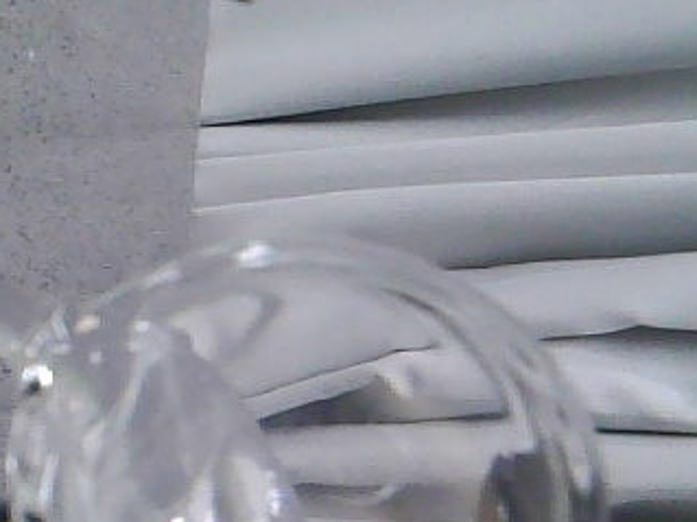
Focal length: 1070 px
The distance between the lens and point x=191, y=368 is 101 mm.
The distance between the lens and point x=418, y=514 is 113 mm.
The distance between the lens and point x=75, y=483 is 104 mm.
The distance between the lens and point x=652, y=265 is 550 mm.
